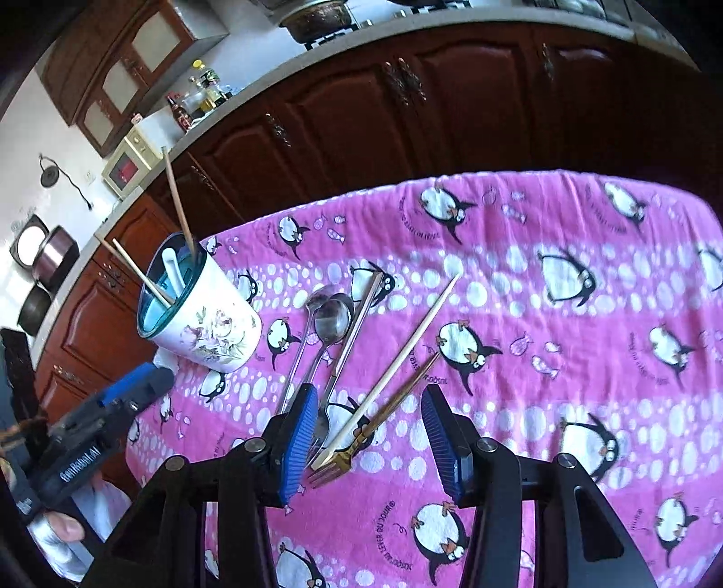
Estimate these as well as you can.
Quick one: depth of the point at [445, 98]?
about 56.1 centimetres
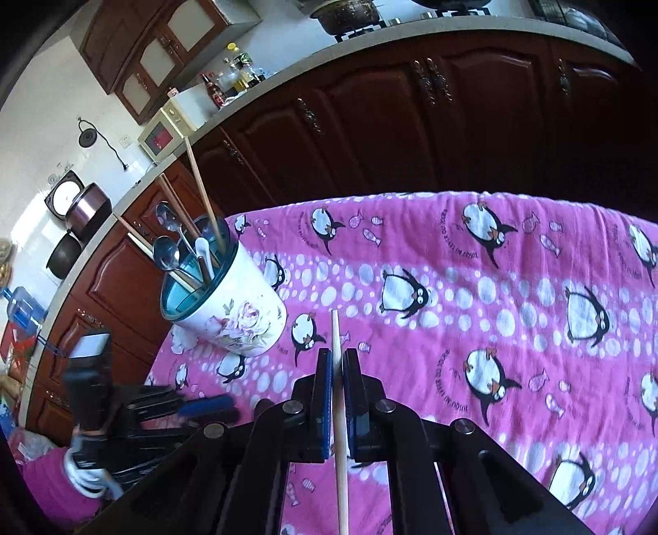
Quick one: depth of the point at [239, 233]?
about 41.8 centimetres
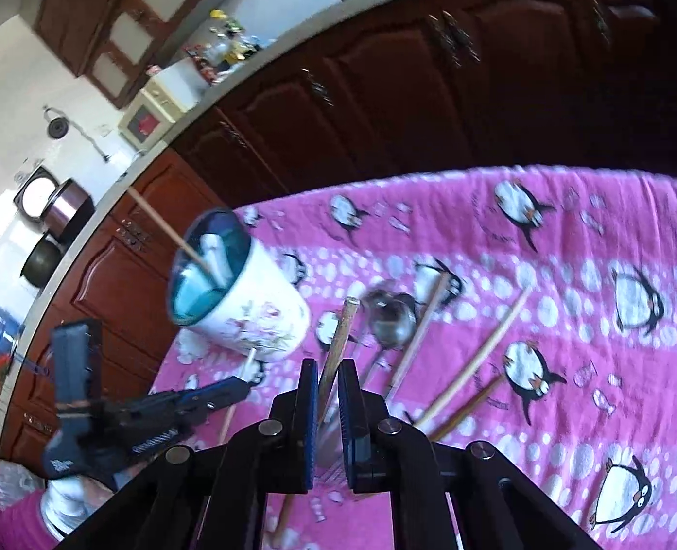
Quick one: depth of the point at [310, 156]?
about 100.3 centimetres
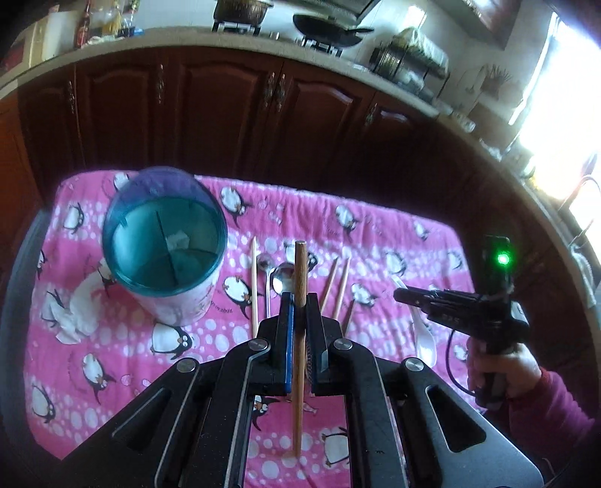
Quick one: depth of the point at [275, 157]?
about 93.0 centimetres
